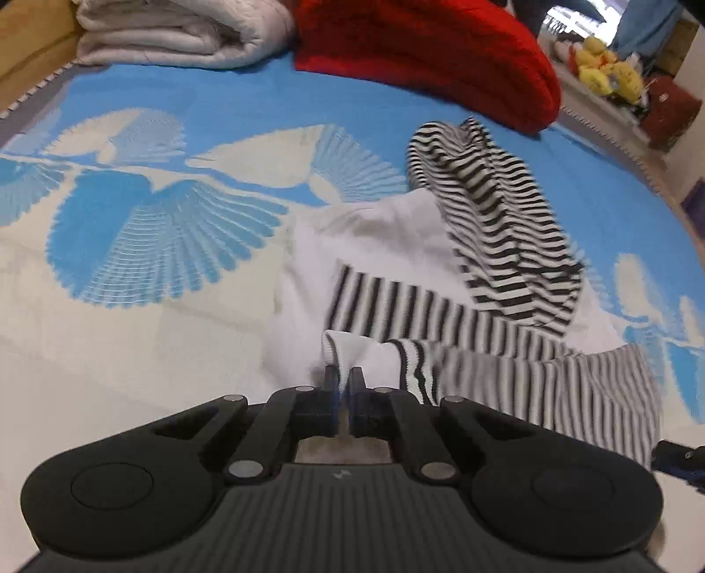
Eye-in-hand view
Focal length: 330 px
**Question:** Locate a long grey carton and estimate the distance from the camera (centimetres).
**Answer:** I don't see the long grey carton anywhere in the frame.

